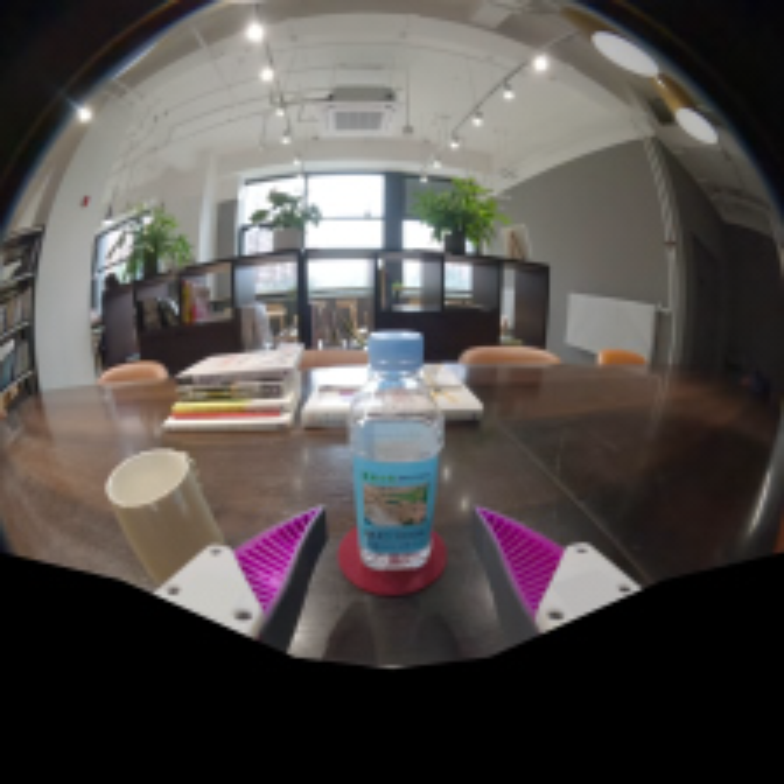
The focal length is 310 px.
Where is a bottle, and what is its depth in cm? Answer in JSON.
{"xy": [397, 428], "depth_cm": 16.7}
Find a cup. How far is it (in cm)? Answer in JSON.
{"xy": [169, 477], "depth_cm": 18.2}
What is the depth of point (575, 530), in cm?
23.2
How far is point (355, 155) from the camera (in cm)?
460.1
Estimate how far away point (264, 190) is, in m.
5.078
